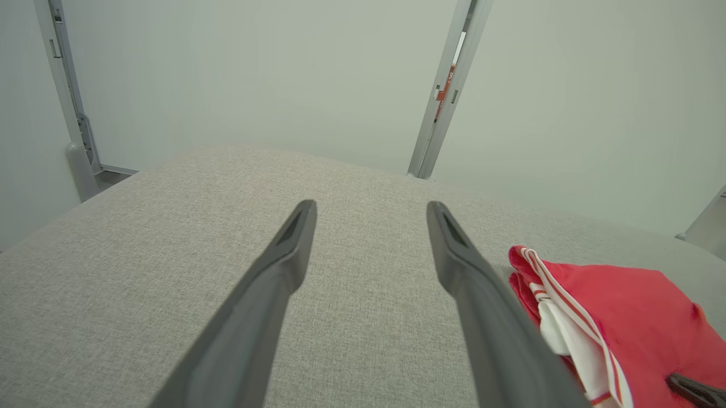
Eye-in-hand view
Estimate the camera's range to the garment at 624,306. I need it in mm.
It's 245 millimeters away.
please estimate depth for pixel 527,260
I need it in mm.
Somewhere near 272 millimeters.
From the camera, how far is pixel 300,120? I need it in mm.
Approximately 770 millimeters.
